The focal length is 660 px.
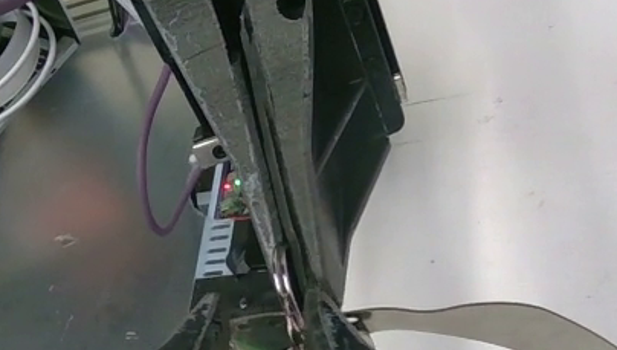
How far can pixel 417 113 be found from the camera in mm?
565

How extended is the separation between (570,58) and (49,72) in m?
0.55

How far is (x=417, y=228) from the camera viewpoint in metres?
0.50

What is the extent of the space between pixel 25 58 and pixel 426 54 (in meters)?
0.43

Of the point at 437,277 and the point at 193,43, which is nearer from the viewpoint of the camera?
the point at 193,43

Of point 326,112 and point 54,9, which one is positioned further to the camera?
point 54,9

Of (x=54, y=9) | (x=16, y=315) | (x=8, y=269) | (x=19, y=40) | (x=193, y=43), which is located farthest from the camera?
(x=54, y=9)

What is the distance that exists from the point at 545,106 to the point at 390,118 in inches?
13.23

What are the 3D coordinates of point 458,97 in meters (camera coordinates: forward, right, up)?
(0.560, 0.123, 0.063)

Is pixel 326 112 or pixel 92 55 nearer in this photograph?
pixel 326 112

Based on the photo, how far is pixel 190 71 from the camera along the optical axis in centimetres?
18.9

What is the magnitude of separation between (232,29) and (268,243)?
62 millimetres

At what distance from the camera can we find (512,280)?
0.45 metres

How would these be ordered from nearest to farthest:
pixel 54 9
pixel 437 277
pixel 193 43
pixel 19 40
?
1. pixel 193 43
2. pixel 437 277
3. pixel 19 40
4. pixel 54 9

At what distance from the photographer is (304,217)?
175 mm

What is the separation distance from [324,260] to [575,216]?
340 millimetres

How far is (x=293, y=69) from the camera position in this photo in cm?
18.1

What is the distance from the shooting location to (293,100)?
0.18 meters

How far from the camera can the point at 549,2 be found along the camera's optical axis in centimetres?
58.9

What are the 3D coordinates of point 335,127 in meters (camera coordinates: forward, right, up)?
(0.200, 0.008, 0.014)

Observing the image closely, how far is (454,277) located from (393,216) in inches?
2.84

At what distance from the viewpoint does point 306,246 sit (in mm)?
174

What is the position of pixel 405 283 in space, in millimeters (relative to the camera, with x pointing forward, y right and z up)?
(476, 69, -79)
